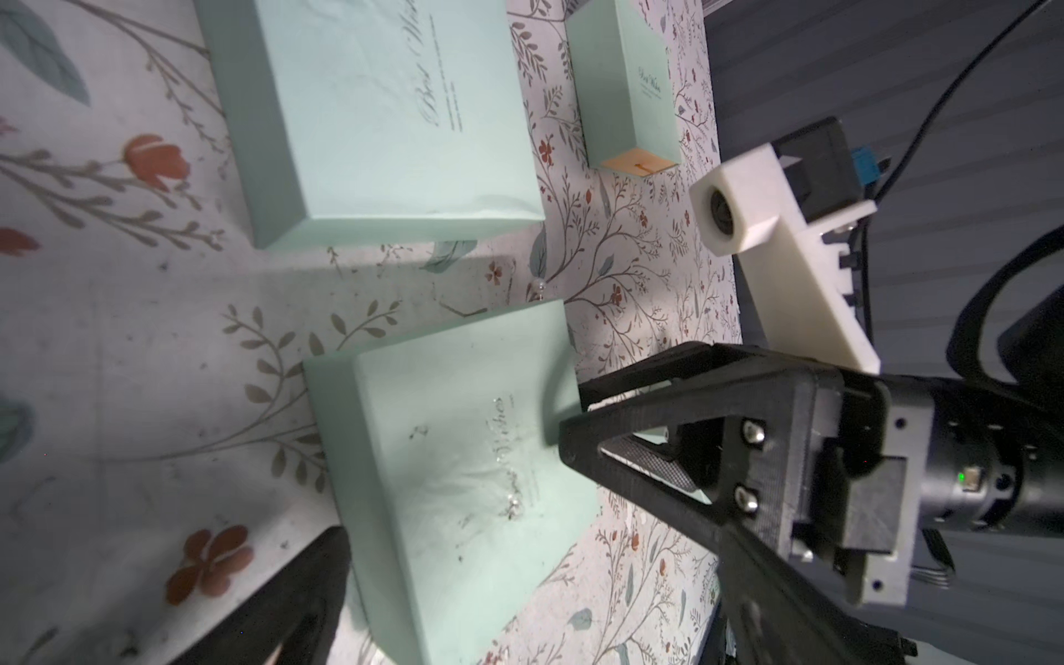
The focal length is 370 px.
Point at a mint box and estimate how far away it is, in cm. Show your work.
Pixel: (441, 409)
Edges: (431, 332), (504, 625)
Size in the image = √((504 - 431)² + (625 - 332)²) = 302 px
Physical size ≈ 9.1 cm
Distance = focal length × physical size / size in the image = 370 × 9.1 / 302 = 11.1 cm
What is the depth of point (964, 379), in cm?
14.4
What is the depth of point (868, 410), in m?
0.108
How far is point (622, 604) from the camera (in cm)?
24.6
